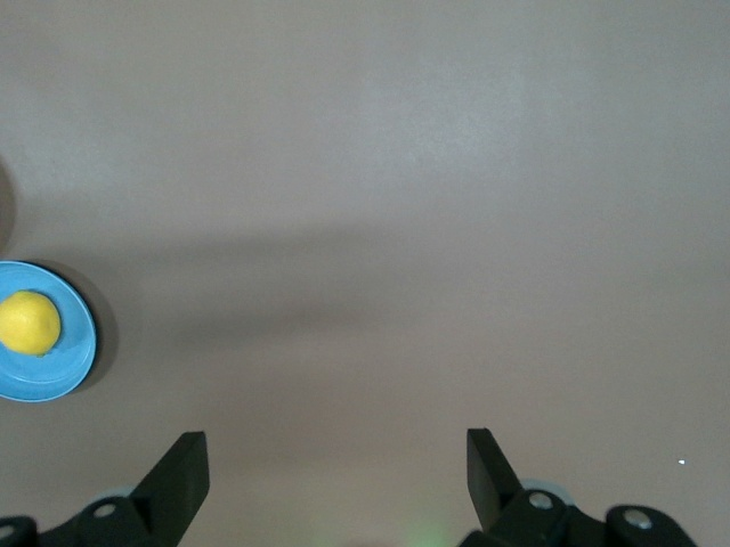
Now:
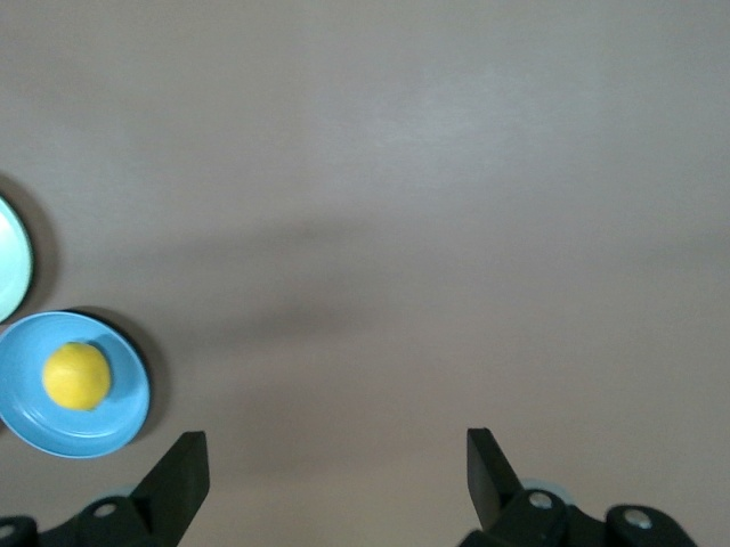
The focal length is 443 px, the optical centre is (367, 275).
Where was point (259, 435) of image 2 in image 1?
[196, 395]
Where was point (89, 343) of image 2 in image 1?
[42, 293]
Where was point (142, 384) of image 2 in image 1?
[89, 337]
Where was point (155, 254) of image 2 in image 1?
[111, 216]
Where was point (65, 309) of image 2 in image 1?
[23, 260]
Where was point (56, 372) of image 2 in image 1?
[6, 316]
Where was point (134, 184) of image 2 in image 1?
[96, 148]
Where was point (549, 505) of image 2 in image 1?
on the gripper
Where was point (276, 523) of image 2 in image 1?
[207, 481]
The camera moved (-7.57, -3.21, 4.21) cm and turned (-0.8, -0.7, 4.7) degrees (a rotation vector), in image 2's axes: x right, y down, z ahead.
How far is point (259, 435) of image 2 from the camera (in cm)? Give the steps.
Match in image 1: (196, 395)
Lens distortion: small
Without the rotation = (196, 395) rotated by (0.8, 0.7, -4.7) degrees = (213, 401)
Disparity in x = 213 − 259 = -46 px
Pixels from centre = 213 − 367 = -154 px
Depth = (focal length × move right − pixels from centre × move ahead) ÷ disparity = (443 × (-7.57) − (-154) × 4.21) ÷ (-46) = (-3353.51 − (-648.34)) ÷ (-46) = -2705.17 ÷ (-46) = 58.8 cm
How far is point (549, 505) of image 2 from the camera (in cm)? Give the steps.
Match in image 1: it moves with the camera, so can't triangulate
Depth by eye ≈ 10.1 cm
